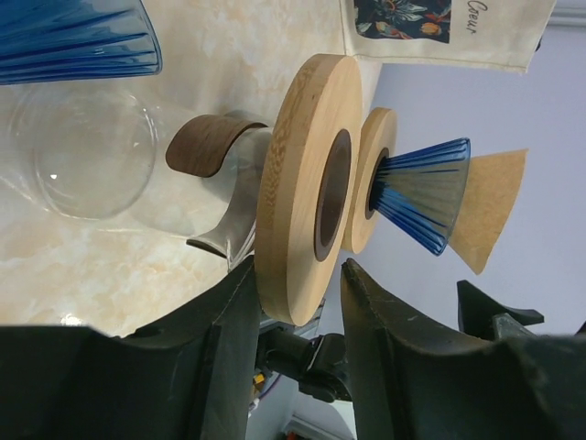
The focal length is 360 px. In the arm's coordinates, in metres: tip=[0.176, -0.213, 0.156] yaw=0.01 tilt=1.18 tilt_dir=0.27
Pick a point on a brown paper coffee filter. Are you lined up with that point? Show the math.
Brown paper coffee filter: pixel (495, 174)
Where the gripper would land, going straight down: (300, 266)
Offset right in the picture: about 0.138 m
Offset up in the picture: about -0.011 m, ignoring height (the point only appears above the landing spot because of the viewpoint)
Picture right, in the arm's axes = (cos(yaw), sin(yaw)) = (cos(0.01), sin(0.01)) = (1.000, 0.010)
Picture up, in the arm's axes = (-sin(yaw), cos(yaw)) = (-0.010, 1.000)
Move = offset right * picture right + offset up * picture up = 0.138 * (1.000, 0.010) + (-0.011) * (-0.010, 1.000) = (0.138, -0.010) m
New position = tip + move = (0.176, -0.213) + (0.138, -0.010) = (0.314, -0.223) m
Distance to move = sqrt(0.138^2 + (-0.010)^2) = 0.138 m
Lined up (within 0.02 m)? 0.138 >= 0.02, so no
